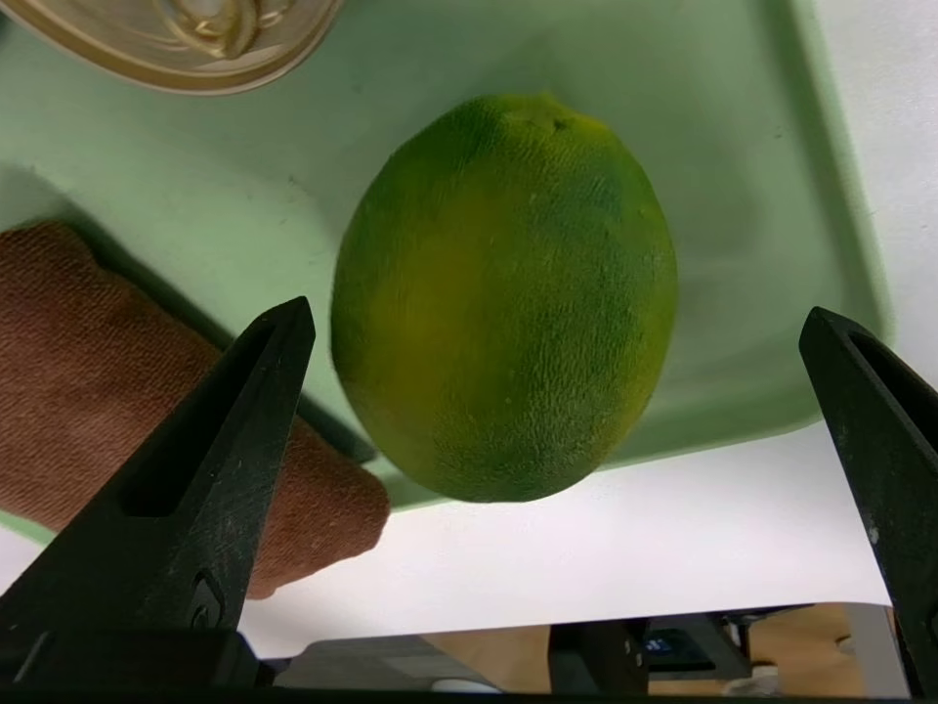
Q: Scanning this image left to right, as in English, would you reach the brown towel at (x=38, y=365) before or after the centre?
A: Before
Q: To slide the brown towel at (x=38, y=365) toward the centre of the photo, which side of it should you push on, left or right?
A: Left
